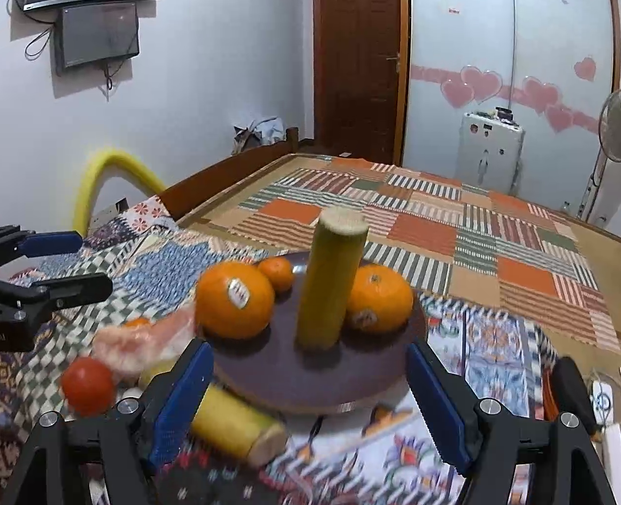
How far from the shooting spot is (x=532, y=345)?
23.5 cm

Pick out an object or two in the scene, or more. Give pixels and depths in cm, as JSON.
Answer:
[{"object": "dark purple plate", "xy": [355, 379], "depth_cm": 20.9}, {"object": "red tomato", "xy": [87, 384], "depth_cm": 16.6}, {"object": "sticker", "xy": [234, 300], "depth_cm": 21.4}, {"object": "pink pomelo segment", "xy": [139, 340], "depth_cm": 21.7}]

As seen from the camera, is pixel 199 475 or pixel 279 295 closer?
pixel 199 475

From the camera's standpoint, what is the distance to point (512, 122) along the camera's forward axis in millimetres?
1331

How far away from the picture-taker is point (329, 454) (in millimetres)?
170

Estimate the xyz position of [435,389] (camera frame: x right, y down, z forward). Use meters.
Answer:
(0.039, 0.042, 0.082)

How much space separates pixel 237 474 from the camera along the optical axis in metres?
0.15

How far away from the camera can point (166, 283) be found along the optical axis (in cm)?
33.2

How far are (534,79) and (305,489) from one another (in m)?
2.20

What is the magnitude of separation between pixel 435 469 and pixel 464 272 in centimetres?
57.3

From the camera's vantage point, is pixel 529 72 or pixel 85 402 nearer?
pixel 85 402

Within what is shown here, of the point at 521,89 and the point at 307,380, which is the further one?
the point at 521,89

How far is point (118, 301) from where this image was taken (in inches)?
11.45

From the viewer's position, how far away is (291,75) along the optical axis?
2349 mm

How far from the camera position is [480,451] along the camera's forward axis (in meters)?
0.06

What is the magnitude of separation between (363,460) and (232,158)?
3.395ft

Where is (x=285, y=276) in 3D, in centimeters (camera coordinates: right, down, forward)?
(-2.4, 2.3, 28.5)

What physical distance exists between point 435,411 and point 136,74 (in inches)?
63.03
